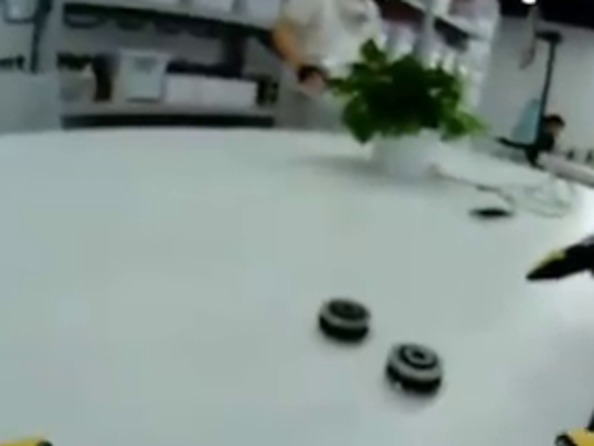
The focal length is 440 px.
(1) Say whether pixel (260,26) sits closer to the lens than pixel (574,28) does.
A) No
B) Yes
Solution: B
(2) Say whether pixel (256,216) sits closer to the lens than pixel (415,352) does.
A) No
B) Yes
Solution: A
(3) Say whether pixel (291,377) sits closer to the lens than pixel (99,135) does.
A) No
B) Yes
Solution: B
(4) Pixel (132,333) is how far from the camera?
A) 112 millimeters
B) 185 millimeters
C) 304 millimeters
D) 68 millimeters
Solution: C
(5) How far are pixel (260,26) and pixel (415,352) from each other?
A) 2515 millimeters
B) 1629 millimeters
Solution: A
